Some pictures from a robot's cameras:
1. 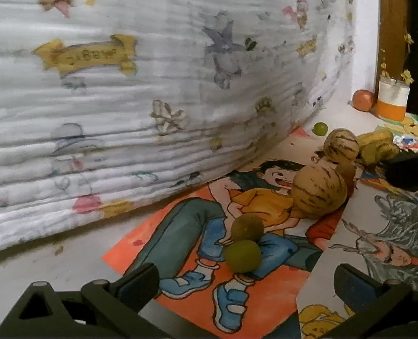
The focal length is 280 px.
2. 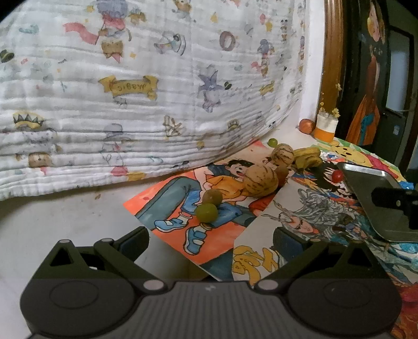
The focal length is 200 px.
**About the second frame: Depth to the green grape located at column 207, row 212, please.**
about 23.9 centimetres

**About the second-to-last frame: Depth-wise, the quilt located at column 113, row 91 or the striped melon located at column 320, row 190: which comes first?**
the quilt

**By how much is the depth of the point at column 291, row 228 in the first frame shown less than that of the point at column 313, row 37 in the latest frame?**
33.8 centimetres

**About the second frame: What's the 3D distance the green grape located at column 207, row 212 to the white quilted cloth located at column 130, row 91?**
about 17.3 centimetres

